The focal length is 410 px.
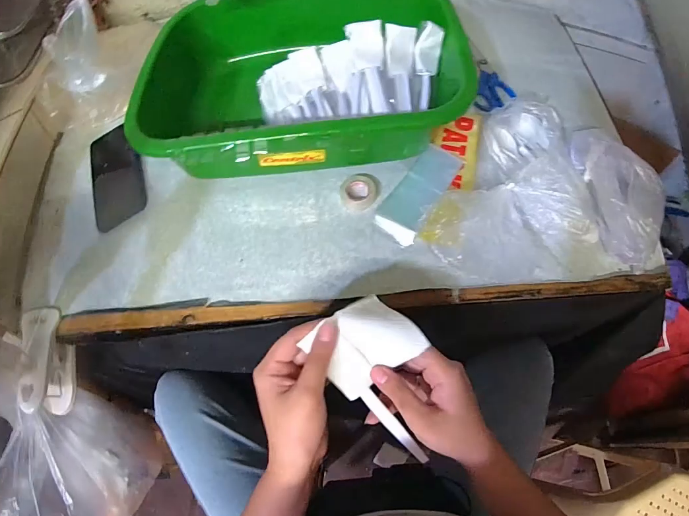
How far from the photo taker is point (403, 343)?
1.103 feet

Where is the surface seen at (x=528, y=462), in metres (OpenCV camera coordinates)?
(0.275, 0.313, 0.518)

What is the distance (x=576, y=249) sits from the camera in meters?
0.445

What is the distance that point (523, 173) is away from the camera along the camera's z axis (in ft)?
1.437

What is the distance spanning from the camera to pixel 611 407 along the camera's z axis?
3.312 ft

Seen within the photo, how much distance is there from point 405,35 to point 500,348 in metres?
0.456

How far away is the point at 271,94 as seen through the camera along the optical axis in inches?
19.22

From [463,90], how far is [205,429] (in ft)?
1.747

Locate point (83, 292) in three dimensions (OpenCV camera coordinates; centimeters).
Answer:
(-34.2, 3.0, 44.5)

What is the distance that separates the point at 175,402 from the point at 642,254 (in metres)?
0.669

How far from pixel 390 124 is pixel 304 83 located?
165 mm

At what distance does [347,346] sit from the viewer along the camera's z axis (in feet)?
1.103

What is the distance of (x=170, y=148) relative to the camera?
371 millimetres

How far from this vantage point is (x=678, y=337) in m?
0.870

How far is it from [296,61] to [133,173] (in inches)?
10.59

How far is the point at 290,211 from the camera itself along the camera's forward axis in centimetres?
47.1

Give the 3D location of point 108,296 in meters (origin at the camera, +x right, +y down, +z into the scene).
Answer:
(-0.299, 0.036, 0.445)
